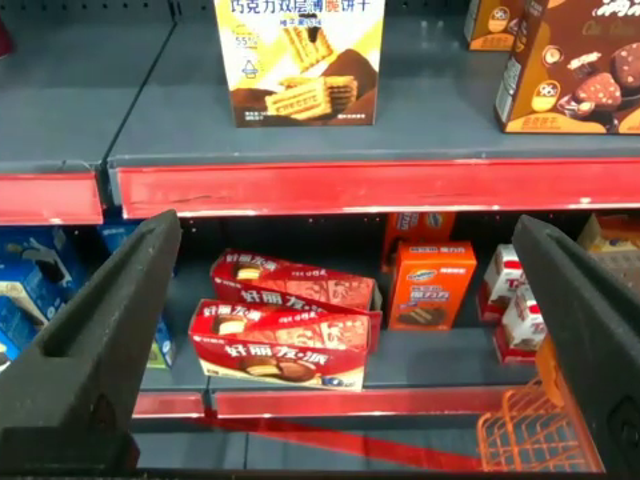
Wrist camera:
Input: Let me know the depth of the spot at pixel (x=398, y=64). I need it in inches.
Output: Somewhere near 17.8 inches.
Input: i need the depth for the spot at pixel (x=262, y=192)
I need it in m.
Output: I'd say 0.335 meters.
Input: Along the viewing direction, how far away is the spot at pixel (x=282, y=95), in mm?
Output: It's about 337 millimeters away.
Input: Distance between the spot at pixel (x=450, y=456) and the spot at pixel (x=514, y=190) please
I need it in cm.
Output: 47.4 centimeters or so.
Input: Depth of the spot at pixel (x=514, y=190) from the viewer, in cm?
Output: I'd estimate 35.8 centimeters.
